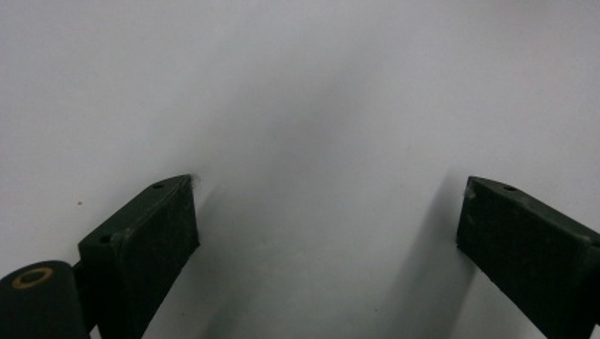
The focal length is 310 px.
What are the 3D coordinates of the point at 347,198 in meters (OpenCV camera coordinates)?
(0.016, 0.010, 0.102)

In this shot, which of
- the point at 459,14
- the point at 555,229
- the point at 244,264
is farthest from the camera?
the point at 459,14

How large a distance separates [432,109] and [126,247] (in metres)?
0.103

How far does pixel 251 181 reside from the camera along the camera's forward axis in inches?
4.09

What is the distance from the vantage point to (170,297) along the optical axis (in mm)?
94

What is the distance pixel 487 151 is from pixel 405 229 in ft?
0.135

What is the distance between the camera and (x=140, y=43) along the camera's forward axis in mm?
119

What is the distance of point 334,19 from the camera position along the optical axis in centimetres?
12.1

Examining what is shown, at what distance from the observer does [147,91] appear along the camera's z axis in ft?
0.371

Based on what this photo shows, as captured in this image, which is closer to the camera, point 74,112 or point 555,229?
point 555,229

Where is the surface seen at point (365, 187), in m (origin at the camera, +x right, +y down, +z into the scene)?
(0.022, 0.006, 0.103)

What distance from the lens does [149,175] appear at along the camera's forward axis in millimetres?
104

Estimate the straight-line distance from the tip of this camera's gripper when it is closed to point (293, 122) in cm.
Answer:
2.7

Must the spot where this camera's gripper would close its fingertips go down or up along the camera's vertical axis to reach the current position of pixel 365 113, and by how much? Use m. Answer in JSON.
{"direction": "up", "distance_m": 0.028}

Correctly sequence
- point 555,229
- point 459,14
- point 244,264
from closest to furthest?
point 555,229 < point 244,264 < point 459,14

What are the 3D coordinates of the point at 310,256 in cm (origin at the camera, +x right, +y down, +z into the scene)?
(0.3, 2.7, 9.7)

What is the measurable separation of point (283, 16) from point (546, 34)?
0.104m

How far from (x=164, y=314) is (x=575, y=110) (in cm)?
15.7

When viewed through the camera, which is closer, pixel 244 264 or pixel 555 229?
pixel 555 229

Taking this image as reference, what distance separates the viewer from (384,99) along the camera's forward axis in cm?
11.2

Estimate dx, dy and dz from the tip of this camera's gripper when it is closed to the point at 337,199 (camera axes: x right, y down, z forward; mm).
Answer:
(3, 3, -11)

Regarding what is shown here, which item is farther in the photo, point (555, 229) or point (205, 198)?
point (205, 198)

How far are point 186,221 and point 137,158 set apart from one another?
3.9 centimetres

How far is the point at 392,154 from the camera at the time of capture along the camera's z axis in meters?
0.106

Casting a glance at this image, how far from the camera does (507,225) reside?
72mm

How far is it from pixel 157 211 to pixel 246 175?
3.9 cm

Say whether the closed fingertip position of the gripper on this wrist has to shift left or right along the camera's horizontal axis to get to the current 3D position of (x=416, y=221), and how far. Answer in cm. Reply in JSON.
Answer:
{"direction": "right", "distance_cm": 2.9}
